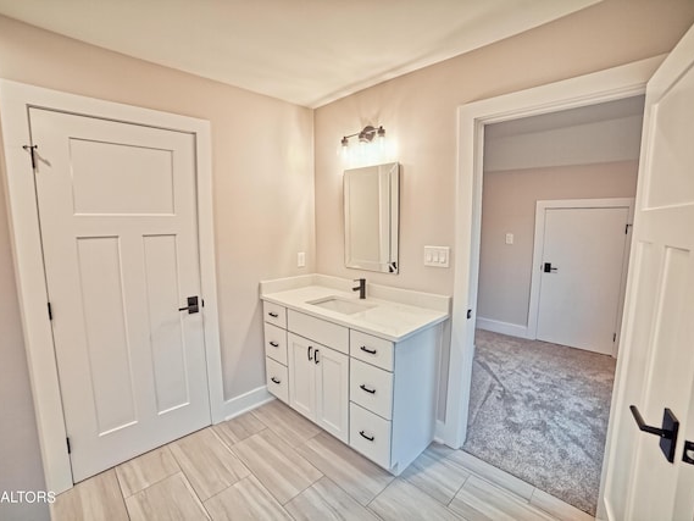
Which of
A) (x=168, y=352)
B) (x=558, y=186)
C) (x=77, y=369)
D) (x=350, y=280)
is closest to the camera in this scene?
(x=77, y=369)

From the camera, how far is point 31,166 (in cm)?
148

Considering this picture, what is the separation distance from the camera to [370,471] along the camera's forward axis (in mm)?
1859

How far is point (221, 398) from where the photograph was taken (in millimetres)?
2272

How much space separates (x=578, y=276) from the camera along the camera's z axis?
3.65 metres

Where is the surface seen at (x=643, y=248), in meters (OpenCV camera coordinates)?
(1.16, -0.05, 1.27)

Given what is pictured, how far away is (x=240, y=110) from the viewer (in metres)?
2.23

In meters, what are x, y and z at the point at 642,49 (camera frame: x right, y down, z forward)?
(1.23, -0.88, 1.34)

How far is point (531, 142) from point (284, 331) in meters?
3.54

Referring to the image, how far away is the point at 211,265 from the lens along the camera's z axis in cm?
213

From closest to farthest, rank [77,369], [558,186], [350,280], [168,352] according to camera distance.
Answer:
[77,369], [168,352], [350,280], [558,186]

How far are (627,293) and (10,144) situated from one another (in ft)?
9.46

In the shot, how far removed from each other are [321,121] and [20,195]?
6.54ft

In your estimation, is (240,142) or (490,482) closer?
(490,482)

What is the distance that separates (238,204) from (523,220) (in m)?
3.44

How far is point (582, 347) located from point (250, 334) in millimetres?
3725

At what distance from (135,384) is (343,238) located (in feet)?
5.72

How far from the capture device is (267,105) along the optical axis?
2.37 meters

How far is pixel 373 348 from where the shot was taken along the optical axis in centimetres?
174

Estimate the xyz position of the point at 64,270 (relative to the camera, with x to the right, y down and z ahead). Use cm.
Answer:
(-151, 5, 161)

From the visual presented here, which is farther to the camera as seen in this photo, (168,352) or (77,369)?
(168,352)

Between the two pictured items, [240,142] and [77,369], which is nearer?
[77,369]

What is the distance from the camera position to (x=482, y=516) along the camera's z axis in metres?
1.59
